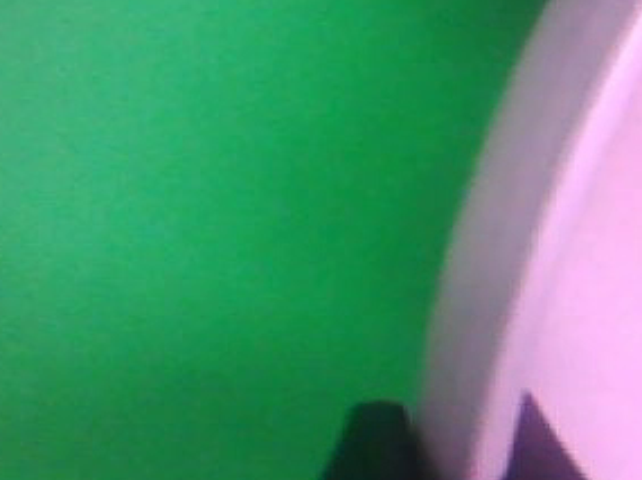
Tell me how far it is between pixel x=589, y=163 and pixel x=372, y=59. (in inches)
Just about 5.1 in.

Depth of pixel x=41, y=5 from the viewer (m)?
Maybe 0.196 m.

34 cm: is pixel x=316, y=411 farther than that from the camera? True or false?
false

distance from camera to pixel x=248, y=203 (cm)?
It's 21.2 cm away.

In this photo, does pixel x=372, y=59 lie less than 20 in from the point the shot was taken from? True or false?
true

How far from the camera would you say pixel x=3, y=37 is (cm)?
Approximately 19.5 cm.

